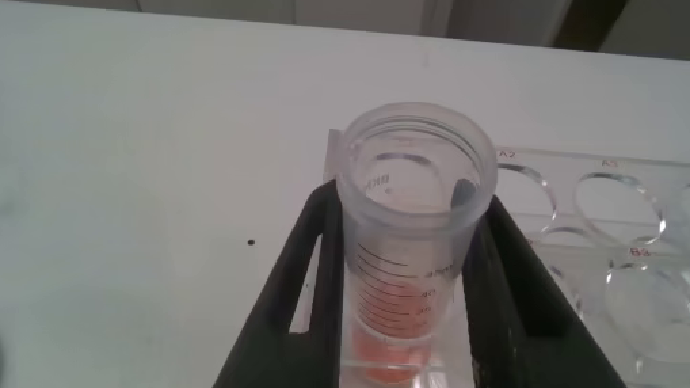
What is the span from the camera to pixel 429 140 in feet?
0.389

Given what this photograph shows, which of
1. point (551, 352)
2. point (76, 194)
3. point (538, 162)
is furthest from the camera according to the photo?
point (538, 162)

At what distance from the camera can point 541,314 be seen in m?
0.084

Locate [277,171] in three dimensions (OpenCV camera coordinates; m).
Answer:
(-0.034, -0.011, 0.228)

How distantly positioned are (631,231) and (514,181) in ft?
0.202

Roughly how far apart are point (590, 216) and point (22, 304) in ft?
0.862

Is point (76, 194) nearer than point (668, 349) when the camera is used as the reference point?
No

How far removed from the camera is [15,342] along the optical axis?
0.172 metres

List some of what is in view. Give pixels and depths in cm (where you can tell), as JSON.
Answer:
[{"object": "rack", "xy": [666, 259]}, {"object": "upright red tube", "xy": [410, 238], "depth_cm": 10.2}]

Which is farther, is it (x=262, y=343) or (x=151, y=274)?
(x=151, y=274)

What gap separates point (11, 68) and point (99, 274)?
158mm

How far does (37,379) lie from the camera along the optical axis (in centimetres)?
16.4

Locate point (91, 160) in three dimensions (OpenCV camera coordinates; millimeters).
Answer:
(-127, -16, 226)

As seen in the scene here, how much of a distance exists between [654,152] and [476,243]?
0.682 ft

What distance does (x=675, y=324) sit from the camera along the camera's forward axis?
6.73 inches

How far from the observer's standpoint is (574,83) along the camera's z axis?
0.282 m

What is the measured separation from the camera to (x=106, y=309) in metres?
0.181

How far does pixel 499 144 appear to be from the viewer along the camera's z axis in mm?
246
